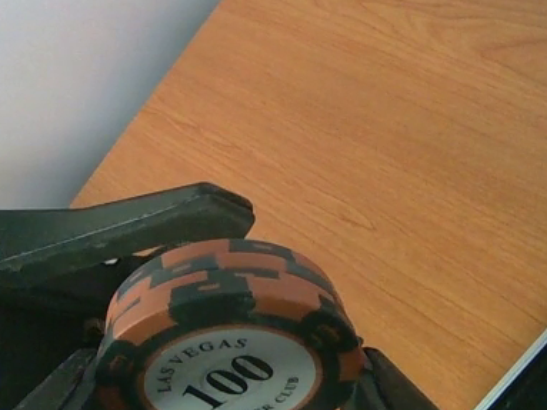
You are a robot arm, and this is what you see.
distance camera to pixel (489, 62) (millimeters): 451
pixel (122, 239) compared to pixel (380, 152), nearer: pixel (122, 239)
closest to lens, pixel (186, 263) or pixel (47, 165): pixel (186, 263)
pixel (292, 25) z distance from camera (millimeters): 569
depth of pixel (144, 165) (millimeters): 596
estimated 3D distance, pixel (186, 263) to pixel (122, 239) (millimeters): 38
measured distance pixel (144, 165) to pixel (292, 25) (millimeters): 213
